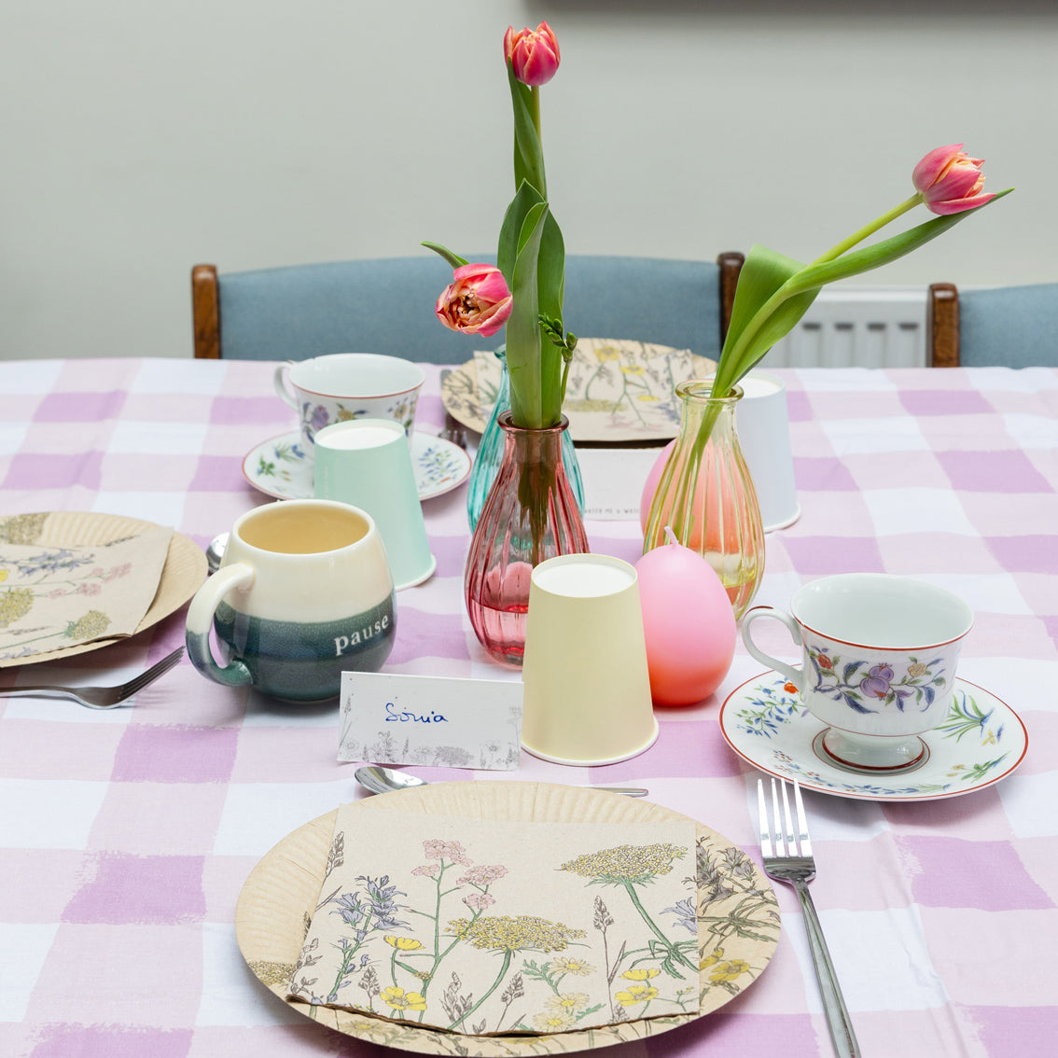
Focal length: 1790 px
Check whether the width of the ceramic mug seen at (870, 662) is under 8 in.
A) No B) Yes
B
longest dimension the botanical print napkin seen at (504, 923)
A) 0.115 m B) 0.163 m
B
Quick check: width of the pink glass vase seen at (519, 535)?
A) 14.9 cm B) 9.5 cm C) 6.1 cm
C
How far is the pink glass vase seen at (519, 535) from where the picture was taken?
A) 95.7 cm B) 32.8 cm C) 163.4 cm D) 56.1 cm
A
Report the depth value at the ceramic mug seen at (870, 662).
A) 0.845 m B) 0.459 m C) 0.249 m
A
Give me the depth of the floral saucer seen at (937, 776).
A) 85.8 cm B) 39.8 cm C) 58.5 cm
A
